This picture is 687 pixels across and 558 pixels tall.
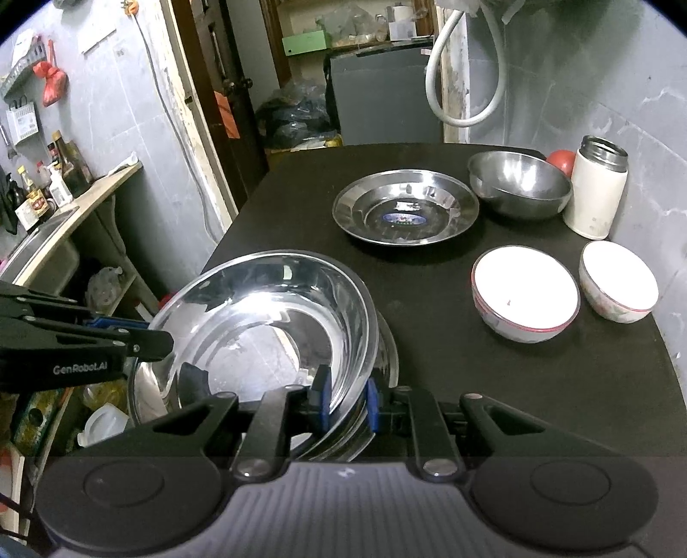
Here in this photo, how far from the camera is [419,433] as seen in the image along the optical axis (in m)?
0.07

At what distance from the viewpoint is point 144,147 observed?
78.4 centimetres

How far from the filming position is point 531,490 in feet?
0.14

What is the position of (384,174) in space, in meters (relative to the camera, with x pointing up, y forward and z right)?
(0.158, 0.380, 0.045)

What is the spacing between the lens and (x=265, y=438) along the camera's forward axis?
2.64 inches

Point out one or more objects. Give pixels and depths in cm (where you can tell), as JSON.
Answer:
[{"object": "steel plate", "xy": [406, 213], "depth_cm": 35.8}, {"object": "steel bowl", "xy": [520, 189]}, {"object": "white flask", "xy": [597, 191], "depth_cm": 25.1}]

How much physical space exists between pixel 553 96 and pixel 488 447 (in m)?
0.56

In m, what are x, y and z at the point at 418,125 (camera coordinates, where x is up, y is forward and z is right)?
(0.635, 1.018, 0.256)

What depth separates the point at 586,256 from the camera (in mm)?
225

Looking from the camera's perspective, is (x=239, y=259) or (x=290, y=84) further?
(x=290, y=84)

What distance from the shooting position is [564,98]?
331 mm

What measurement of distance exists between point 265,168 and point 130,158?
747mm

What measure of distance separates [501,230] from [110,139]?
1160mm

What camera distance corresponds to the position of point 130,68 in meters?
0.58

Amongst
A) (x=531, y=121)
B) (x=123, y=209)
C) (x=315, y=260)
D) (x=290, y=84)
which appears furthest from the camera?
(x=290, y=84)

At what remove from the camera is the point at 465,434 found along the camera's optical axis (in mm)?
78

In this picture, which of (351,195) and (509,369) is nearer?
(509,369)

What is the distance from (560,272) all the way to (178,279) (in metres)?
1.37
